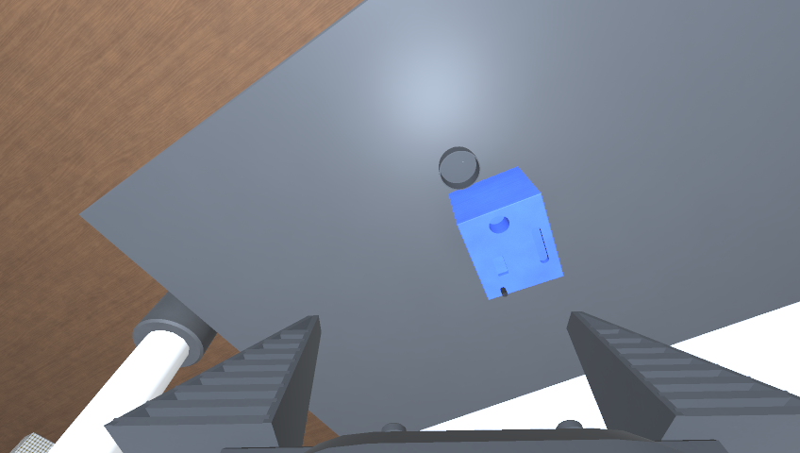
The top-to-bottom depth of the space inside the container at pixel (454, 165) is 14 mm.
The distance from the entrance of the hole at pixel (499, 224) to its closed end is 17 mm.
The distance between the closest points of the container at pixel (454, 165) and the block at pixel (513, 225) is 7 mm.
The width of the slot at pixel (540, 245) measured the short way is 8 mm.
